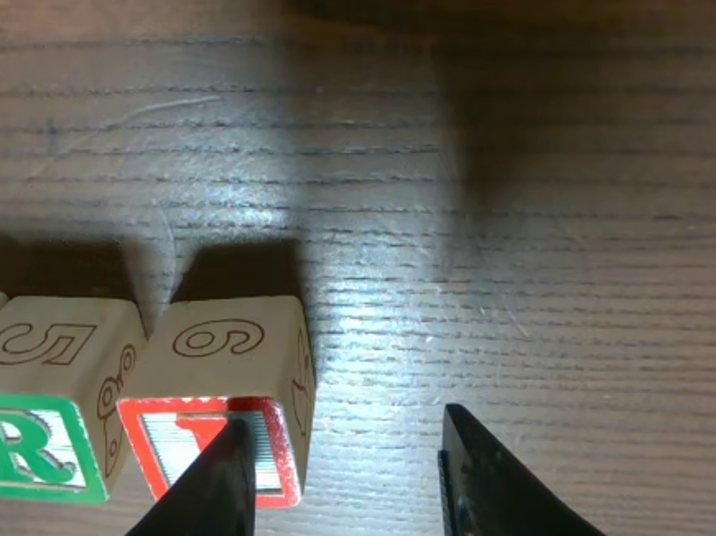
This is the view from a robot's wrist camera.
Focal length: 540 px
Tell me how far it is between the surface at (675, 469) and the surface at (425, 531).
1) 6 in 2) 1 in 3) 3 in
3
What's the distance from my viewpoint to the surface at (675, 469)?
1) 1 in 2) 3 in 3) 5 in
3
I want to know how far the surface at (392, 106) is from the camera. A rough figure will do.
4 in.
